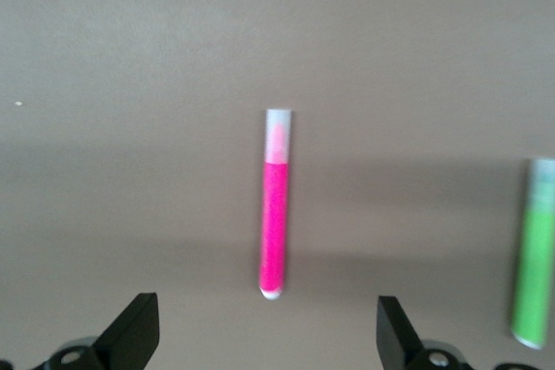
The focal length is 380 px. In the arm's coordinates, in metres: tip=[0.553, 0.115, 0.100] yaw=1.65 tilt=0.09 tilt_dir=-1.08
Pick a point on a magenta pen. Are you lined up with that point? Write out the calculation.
Magenta pen: at (276, 216)
Spot straight below the gripper: (291, 230)
Offset right in the image ~ -0.010 m
Offset up in the image ~ 0.013 m
Image right, in the arm's axes = (cos(yaw), sin(yaw)) = (cos(1.65), sin(1.65)) = (-0.079, 0.997)
Image up, in the arm's axes = (-sin(yaw), cos(yaw)) = (-0.997, -0.079)
Move = offset right * image right + offset up * image up = -0.010 * (-0.079, 0.997) + 0.013 * (-0.997, -0.079) = (-0.012, -0.011) m
Goal = tip + move = (0.553, 0.115) + (-0.012, -0.011) = (0.541, 0.104) m
Distance to move = sqrt((-0.012)**2 + (-0.011)**2) = 0.016 m
Lined up (within 0.02 m)? 0.016 < 0.02, so yes
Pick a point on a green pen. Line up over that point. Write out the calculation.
Green pen: at (538, 255)
Spot straight below the gripper: (291, 230)
Offset right in the image ~ 0.166 m
Offset up in the image ~ -0.014 m
Image right, in the arm's axes = (cos(yaw), sin(yaw)) = (cos(1.65), sin(1.65)) = (-0.079, 0.997)
Image up, in the arm's axes = (-sin(yaw), cos(yaw)) = (-0.997, -0.079)
Move = offset right * image right + offset up * image up = 0.166 * (-0.079, 0.997) + (-0.014) * (-0.997, -0.079) = (0.001, 0.167) m
Goal = tip + move = (0.553, 0.115) + (0.001, 0.167) = (0.554, 0.282) m
Distance to move = sqrt(0.001**2 + 0.167**2) = 0.167 m
Lined up to begin with (within 0.02 m)? 0.167 >= 0.02, so no
